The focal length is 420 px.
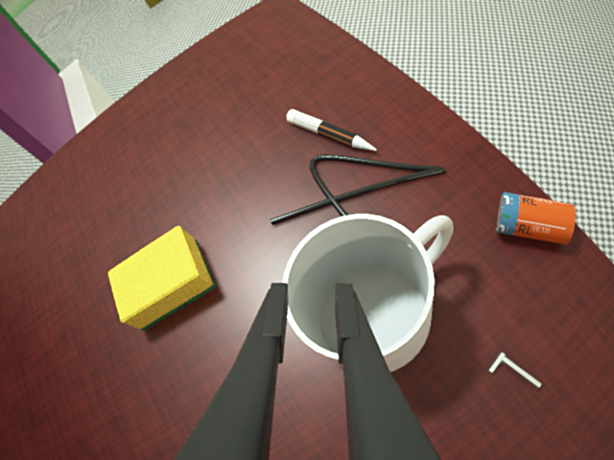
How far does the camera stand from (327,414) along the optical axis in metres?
0.303

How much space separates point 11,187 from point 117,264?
2029 millimetres

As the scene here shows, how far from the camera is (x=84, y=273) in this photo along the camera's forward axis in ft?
1.391

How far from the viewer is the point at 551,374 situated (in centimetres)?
27.0

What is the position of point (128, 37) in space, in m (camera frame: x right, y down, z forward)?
(-1.040, -1.120, 2.130)

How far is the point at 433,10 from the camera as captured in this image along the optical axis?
158.5 cm

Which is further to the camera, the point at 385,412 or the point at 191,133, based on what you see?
the point at 191,133

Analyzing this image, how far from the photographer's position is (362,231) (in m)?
0.281

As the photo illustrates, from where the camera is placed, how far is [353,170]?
1.273 ft

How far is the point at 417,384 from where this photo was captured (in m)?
0.296

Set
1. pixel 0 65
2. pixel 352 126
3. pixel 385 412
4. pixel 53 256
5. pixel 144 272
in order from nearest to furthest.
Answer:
pixel 385 412 < pixel 144 272 < pixel 352 126 < pixel 53 256 < pixel 0 65

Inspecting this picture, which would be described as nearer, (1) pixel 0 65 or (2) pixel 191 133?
(2) pixel 191 133

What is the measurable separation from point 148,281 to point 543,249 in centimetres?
33.8

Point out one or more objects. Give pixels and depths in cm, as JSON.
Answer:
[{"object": "hex key", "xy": [513, 368], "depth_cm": 27.6}, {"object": "sponge", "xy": [160, 279], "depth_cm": 35.0}, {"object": "marker", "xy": [327, 130], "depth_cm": 39.9}, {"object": "battery", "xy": [535, 218], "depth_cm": 29.2}, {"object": "mug", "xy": [374, 277], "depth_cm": 33.6}]

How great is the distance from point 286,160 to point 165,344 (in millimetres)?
211

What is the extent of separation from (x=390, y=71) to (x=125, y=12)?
2.572 metres

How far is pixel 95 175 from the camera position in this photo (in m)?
0.485

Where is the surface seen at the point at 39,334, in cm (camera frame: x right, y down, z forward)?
(-30.7, 12.1, 40.8)
